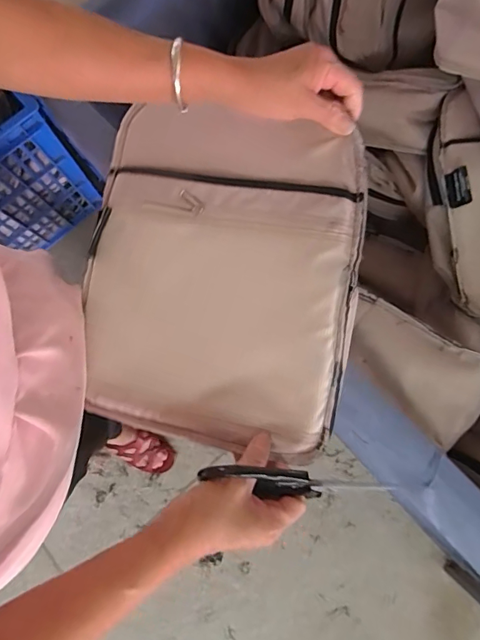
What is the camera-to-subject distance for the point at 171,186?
474 millimetres

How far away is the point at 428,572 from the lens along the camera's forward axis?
115.9cm

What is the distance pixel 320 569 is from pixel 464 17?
1177 mm

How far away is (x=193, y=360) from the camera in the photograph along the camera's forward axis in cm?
46.5

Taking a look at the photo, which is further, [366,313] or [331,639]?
[331,639]

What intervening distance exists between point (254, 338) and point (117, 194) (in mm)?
217

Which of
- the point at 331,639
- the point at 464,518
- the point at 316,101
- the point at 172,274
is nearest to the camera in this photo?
the point at 316,101

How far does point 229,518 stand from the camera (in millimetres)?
390

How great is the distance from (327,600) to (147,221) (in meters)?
1.084

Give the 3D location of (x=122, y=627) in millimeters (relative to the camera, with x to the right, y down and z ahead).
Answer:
(-287, 733, 1155)

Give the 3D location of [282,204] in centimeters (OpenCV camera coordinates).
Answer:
(4.2, -11.9, 44.9)

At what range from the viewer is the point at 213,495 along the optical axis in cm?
39.7

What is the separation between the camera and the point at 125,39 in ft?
1.177

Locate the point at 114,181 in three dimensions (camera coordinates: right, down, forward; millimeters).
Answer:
(-140, -155, 483)

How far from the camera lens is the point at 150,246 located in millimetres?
479

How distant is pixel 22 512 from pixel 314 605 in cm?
101.9

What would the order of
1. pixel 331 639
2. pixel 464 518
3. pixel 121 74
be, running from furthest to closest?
pixel 331 639
pixel 464 518
pixel 121 74

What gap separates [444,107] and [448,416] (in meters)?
0.471

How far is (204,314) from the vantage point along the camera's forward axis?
46.5cm

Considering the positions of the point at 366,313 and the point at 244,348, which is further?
the point at 366,313

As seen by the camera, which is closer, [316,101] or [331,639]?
[316,101]

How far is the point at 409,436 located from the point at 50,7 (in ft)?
1.770

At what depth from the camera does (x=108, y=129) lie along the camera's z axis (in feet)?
1.945
